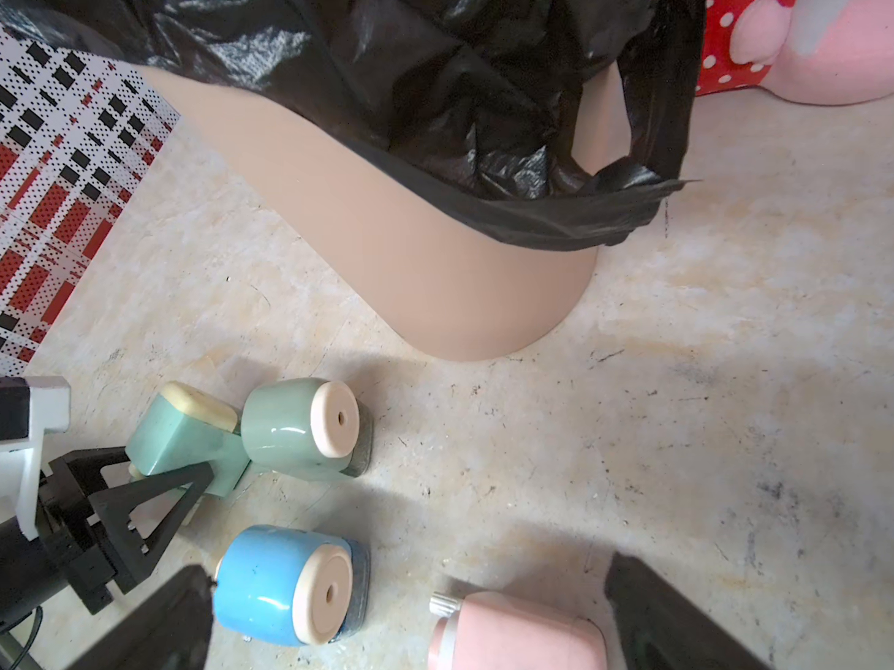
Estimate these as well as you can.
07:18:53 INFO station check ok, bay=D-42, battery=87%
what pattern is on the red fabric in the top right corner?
white polka dots
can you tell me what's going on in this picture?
a black gripper is next to some small green, blue and pink objects on a worn pale surface, with a beige bin lined with a black bag behind them.
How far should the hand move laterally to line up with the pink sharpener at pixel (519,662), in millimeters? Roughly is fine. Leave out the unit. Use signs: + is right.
+49
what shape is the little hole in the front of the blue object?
round
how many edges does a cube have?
12 edges
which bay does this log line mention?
the bay is D-42.
